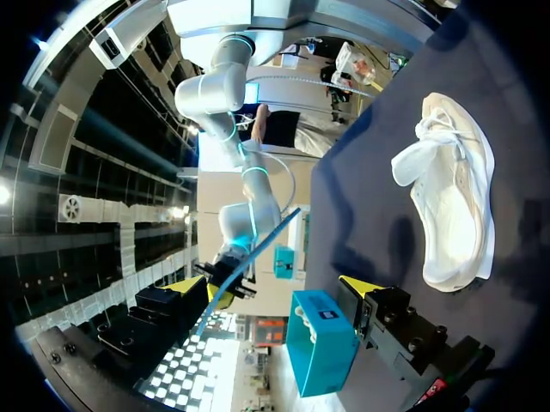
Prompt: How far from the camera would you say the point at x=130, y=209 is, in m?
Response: approx. 3.562 m

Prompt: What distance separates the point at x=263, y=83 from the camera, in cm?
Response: approx. 220.1 cm

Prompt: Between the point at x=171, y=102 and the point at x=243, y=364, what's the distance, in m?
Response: approx. 9.350 m

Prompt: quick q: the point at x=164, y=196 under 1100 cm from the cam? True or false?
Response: true

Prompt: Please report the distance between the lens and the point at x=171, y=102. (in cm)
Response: approx. 421.0 cm

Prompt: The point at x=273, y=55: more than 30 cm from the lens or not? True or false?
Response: true

